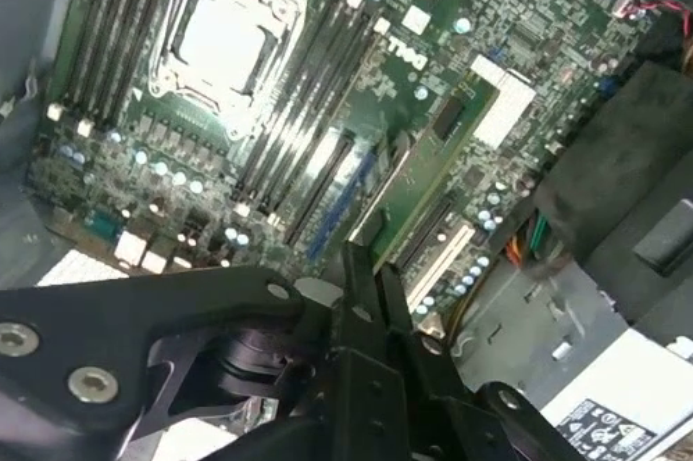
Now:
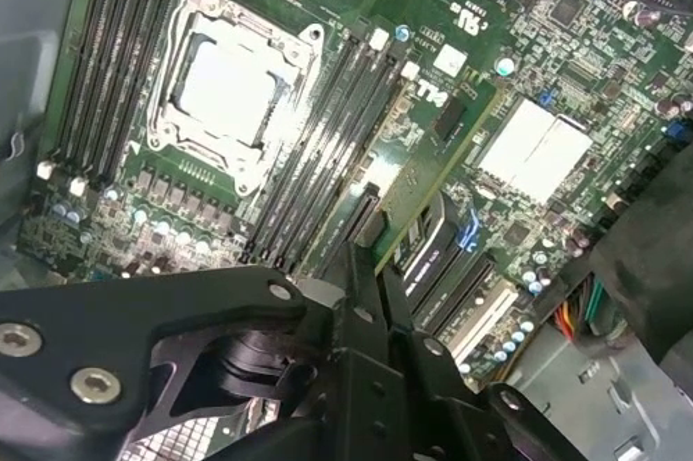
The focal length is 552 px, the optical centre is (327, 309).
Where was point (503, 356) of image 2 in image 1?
[462, 289]
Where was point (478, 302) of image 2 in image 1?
[440, 238]
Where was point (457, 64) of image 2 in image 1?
[422, 23]
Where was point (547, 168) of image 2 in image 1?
[499, 118]
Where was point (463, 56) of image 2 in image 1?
[427, 16]
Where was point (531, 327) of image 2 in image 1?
[486, 261]
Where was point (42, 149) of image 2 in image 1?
[50, 94]
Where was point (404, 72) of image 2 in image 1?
[377, 28]
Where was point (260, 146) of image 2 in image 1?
[250, 93]
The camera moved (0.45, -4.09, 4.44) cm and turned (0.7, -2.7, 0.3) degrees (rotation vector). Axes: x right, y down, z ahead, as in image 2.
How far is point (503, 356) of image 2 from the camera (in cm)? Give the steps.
Match in image 1: (462, 289)
Lens distortion: small
Without the rotation = (462, 289) rotated by (-0.7, 2.7, -0.3) degrees = (490, 295)
Parallax in y = 295 − 356 = -61 px
Pixels from centre = 295 − 309 = -14 px
Depth = (focal length × move down − pixels from centre × move ahead) ÷ parallax = (552 × (-4.09) − (-14) × 4.44) ÷ (-61) = (-2257.68 − (-62.16)) ÷ (-61) = -2195.52 ÷ (-61) = 36.0 cm
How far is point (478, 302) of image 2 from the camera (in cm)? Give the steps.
Match in image 1: (440, 238)
Lens distortion: small
Without the rotation = (440, 238) rotated by (-0.7, 2.7, -0.3) degrees = (467, 243)
Parallax in y = 243 − 302 = -59 px
Pixels from centre = 243 − 309 = -66 px
Depth = (focal length × move down − pixels from centre × move ahead) ÷ parallax = (552 × (-4.09) − (-66) × 4.44) ÷ (-59) = (-2257.68 − (-293.04)) ÷ (-59) = -1964.64 ÷ (-59) = 33.3 cm
